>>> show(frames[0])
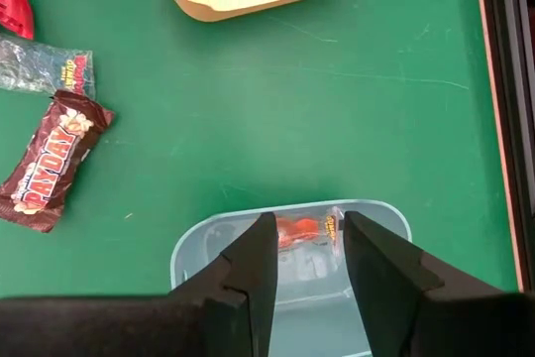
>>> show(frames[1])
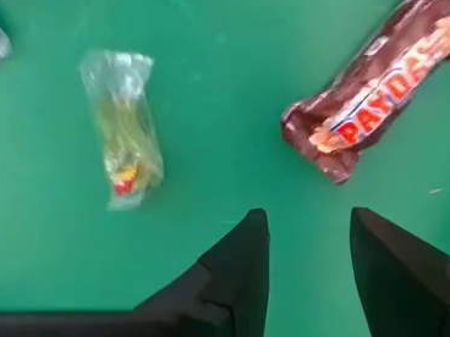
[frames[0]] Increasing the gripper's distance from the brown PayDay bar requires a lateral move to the right.
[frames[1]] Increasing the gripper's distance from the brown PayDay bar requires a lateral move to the left.
